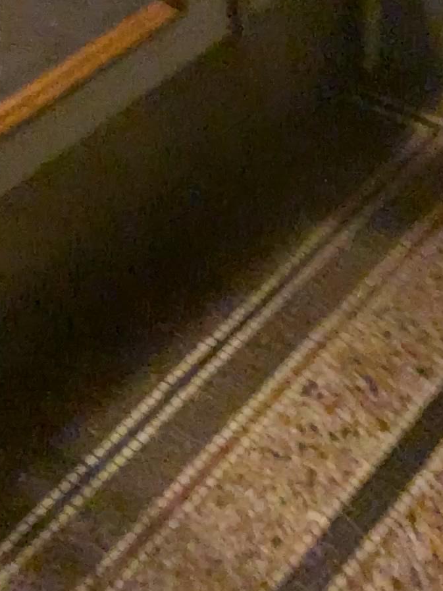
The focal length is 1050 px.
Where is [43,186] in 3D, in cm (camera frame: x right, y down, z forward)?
(-27, -17, 161)

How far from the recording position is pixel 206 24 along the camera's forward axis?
1736mm

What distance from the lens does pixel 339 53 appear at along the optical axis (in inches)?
81.9

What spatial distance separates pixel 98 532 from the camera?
1.51m

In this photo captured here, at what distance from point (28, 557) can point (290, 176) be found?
2.76 ft

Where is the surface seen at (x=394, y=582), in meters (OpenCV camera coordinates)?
(0.23, 0.37, 1.42)

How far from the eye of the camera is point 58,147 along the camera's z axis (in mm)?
1594

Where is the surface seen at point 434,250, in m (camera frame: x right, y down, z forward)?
(0.36, -0.08, 1.79)

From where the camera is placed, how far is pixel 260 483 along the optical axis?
60.2 inches

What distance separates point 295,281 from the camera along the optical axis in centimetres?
178

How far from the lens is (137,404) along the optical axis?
1.64m

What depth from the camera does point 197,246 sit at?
186 cm

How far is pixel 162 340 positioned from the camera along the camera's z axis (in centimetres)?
172
